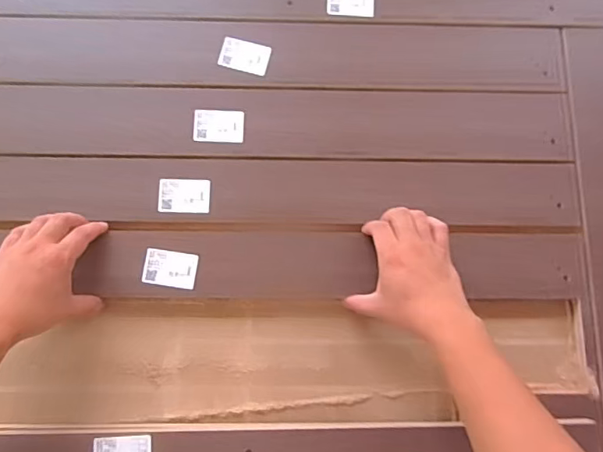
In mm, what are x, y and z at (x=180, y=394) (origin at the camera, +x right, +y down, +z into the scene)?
(-141, 196, 564)

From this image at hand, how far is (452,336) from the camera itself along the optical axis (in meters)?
0.48

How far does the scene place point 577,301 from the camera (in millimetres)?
611

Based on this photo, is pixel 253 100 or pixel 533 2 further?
pixel 533 2

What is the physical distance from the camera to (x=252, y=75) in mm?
626

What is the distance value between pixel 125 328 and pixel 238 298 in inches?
5.37

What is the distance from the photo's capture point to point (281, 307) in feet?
1.95

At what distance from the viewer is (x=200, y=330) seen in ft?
1.90

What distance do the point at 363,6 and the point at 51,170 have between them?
1.500 ft

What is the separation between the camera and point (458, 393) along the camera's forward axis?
0.47 metres

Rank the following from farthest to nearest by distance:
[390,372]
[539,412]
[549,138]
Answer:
[549,138], [390,372], [539,412]

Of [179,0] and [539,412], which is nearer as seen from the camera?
[539,412]

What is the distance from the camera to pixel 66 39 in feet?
2.07

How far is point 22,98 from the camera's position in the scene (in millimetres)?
586

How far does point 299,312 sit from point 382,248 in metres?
0.13

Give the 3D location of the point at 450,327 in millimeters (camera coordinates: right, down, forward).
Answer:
(145, 99, 486)

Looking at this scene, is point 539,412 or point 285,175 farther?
point 285,175

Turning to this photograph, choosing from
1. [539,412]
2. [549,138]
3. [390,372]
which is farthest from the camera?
[549,138]

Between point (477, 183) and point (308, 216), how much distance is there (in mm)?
222

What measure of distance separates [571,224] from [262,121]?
40.6 cm

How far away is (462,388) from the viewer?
46.5 centimetres

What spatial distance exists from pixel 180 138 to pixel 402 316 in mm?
339

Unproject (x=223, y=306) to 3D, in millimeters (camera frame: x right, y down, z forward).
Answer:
(-94, 97, 586)
